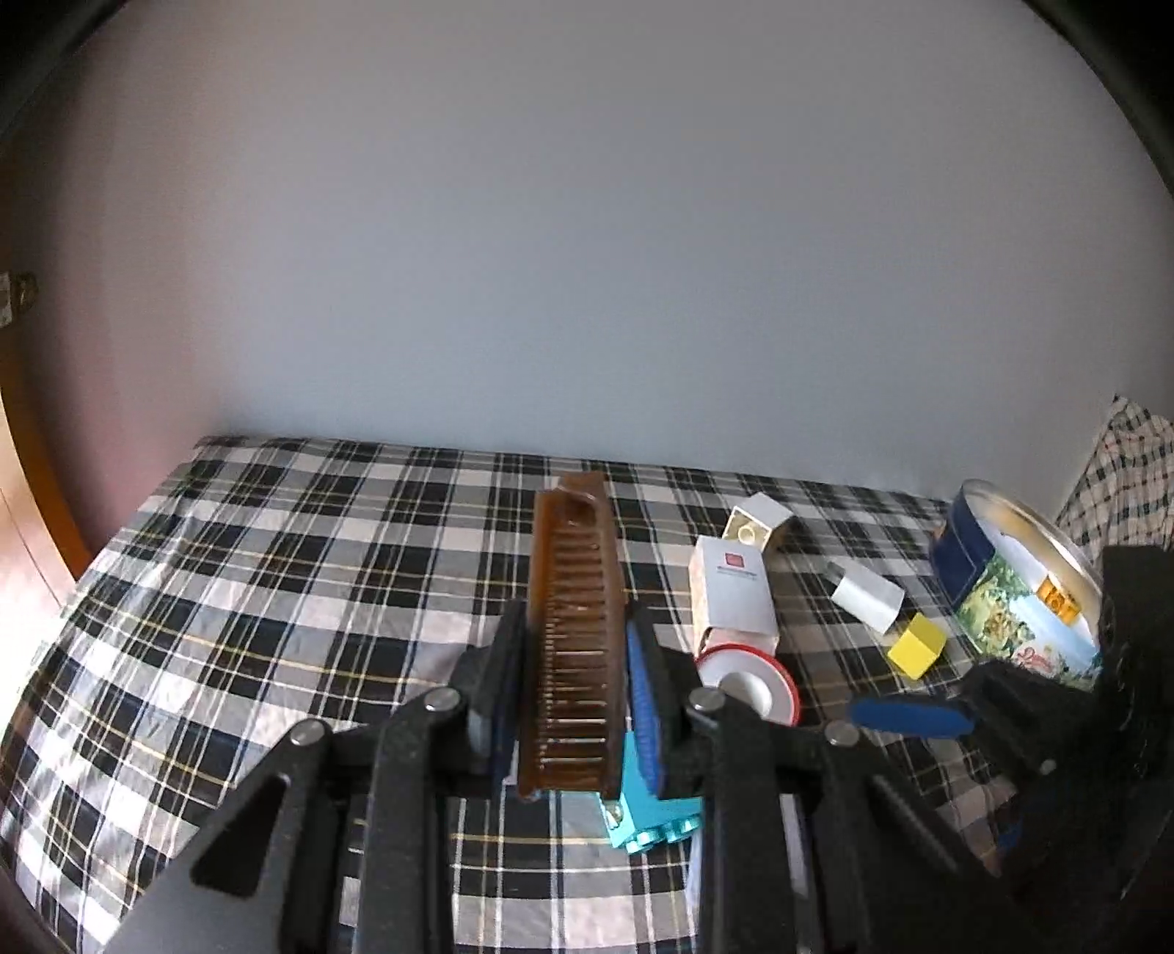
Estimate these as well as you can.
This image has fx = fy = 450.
I'd like the distance from the camera to the checkered cloth seen at (x=293, y=587). [mm]
Answer:
209 millimeters
the brown comb seen at (x=576, y=631), width
[mm]
Answer:
25 millimeters
Estimate the distance between the camera and the brown comb seen at (x=576, y=631). [mm]
Answer:
114 millimeters
how far apart the checkered cloth seen at (x=293, y=587) and the brown comb seen at (x=576, y=631)
[mm]
Answer:
181 millimeters
